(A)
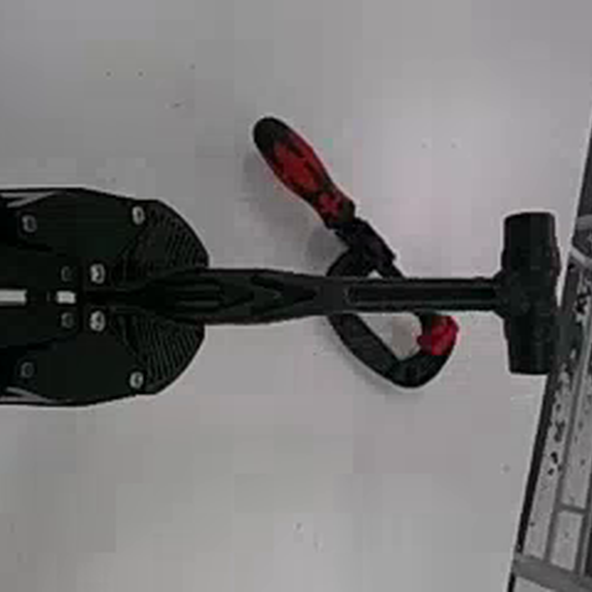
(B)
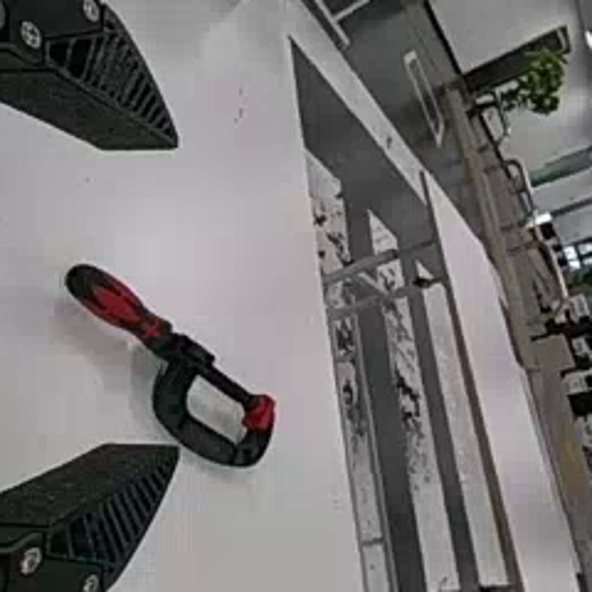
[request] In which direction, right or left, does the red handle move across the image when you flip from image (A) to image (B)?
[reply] left
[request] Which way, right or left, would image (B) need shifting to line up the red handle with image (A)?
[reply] right
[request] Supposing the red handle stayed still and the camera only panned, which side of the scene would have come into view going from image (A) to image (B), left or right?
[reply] right
